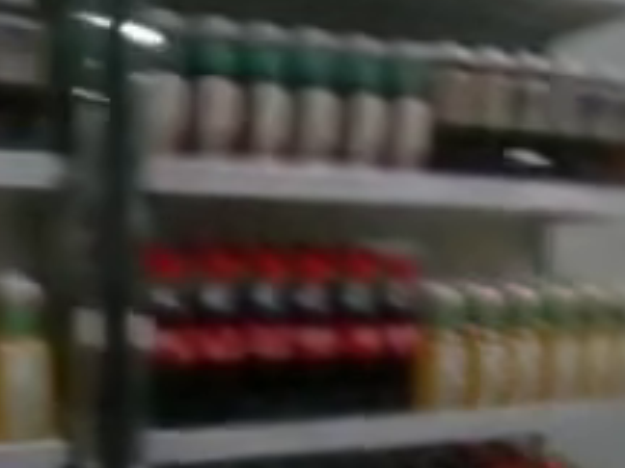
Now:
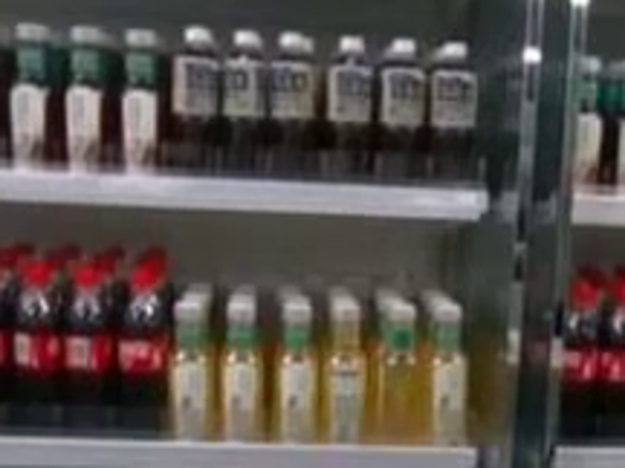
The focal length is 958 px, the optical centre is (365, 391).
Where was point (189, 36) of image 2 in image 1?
out of view
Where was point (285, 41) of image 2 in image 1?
out of view
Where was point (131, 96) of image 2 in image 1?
out of view
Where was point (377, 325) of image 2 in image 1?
out of view
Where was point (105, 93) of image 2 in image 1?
out of view
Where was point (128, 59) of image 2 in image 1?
out of view
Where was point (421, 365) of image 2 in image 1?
out of view
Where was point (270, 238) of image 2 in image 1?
out of view
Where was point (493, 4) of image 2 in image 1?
out of view
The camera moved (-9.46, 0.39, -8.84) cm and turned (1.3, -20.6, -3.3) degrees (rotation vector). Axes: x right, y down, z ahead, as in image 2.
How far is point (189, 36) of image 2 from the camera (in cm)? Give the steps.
In image 1: out of view, so can't triangulate
Estimated depth ≈ 128.3 cm
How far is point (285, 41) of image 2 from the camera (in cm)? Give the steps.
In image 1: out of view, so can't triangulate
Estimated depth ≈ 131.1 cm
